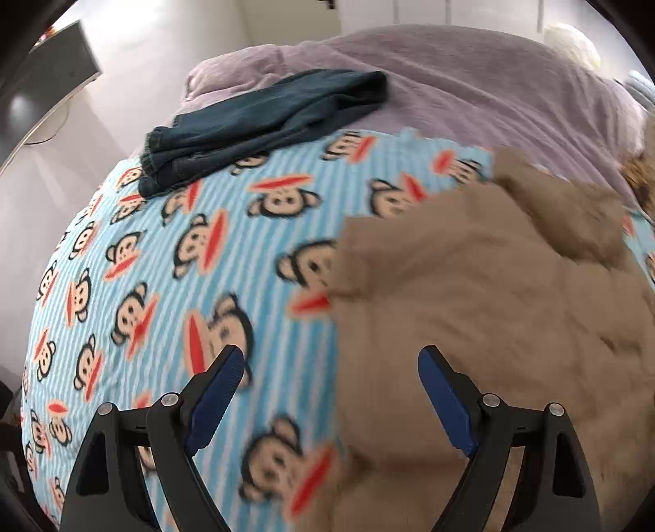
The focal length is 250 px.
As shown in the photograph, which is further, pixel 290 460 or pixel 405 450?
pixel 290 460

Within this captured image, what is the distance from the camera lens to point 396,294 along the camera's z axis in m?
0.17

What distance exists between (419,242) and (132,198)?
43.7 cm

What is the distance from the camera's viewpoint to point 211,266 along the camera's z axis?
0.759ft

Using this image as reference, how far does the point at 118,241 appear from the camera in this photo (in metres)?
0.27

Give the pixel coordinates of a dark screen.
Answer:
[57,66]

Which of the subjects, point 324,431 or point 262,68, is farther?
point 262,68

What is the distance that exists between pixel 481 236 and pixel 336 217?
138 millimetres

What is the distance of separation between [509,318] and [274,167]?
30.3 centimetres

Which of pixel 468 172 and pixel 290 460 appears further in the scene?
pixel 468 172

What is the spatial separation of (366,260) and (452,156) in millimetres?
236

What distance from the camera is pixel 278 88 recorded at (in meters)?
0.40

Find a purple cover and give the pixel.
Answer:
[471, 82]

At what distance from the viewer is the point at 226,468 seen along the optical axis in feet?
0.47

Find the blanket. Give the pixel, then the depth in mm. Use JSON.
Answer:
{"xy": [164, 266], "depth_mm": 242}

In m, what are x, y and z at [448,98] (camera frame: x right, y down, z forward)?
(0.256, -0.389, 0.394)

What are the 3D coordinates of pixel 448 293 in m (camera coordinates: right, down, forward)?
(0.077, 0.009, 0.151)

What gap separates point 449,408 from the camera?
0.07 m

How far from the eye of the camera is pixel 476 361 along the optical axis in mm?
130

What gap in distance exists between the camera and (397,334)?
6.06 inches
